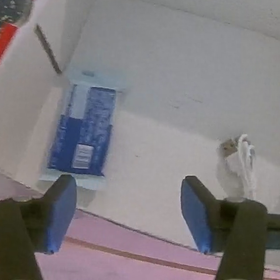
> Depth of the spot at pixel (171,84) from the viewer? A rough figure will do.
27 centimeters.
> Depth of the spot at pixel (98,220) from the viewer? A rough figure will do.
25 centimeters.
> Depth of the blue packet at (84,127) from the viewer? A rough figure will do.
27 centimeters.
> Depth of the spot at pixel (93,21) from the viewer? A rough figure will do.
29 centimeters.
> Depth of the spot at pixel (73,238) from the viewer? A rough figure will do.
25 centimeters.
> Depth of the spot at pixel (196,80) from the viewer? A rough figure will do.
27 centimeters.
